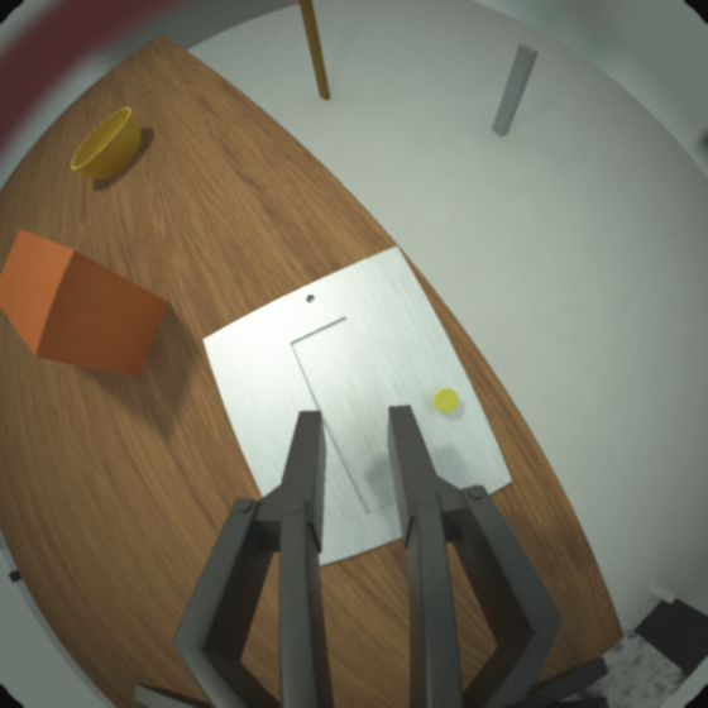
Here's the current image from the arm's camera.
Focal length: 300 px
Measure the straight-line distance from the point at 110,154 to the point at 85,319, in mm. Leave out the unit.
258
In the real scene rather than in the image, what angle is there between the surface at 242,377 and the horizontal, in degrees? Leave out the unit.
0
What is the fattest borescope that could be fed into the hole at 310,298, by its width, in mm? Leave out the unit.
6
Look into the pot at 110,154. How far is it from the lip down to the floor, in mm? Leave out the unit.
43
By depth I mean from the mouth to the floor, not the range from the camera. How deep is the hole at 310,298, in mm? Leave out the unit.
5
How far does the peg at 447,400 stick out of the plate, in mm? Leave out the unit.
11
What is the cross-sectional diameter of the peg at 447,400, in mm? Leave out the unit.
13
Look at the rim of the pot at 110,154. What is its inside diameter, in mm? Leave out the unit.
101
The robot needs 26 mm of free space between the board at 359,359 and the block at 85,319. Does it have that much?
yes
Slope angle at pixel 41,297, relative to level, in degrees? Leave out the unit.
0
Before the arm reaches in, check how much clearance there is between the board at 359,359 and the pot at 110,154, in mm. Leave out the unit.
290
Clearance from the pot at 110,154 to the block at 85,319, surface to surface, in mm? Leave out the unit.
126
